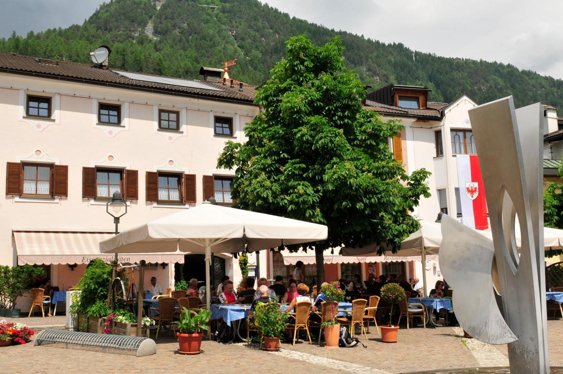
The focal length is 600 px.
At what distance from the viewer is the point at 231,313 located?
11.1 metres

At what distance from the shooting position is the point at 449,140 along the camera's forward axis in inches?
1113

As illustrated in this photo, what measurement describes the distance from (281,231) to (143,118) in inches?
501

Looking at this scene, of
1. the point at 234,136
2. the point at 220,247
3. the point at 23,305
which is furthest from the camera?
the point at 234,136

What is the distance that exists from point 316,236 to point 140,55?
165 ft

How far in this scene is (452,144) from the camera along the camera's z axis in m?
28.4

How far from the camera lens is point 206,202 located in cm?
1244

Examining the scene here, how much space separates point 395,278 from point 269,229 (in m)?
9.60

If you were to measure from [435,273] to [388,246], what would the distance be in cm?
1336

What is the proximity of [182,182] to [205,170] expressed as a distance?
3.40ft

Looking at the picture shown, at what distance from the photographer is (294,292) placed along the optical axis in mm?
12141

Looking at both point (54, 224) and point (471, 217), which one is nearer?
point (54, 224)

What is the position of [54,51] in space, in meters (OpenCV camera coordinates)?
(-17.41, -10.38, 46.22)

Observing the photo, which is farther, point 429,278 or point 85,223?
point 429,278

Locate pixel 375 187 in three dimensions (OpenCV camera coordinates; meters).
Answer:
(2.19, 0.02, 13.95)

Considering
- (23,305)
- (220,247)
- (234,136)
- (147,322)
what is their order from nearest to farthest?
(147,322)
(220,247)
(23,305)
(234,136)

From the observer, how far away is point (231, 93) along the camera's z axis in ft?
80.7

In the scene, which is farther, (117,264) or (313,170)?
(313,170)

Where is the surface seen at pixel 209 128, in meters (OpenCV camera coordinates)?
(-2.81, -2.27, 23.47)

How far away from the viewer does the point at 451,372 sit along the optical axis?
802 cm

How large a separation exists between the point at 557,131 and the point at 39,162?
2873 centimetres

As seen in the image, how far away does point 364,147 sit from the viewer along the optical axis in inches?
615

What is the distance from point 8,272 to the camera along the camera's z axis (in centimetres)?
1838
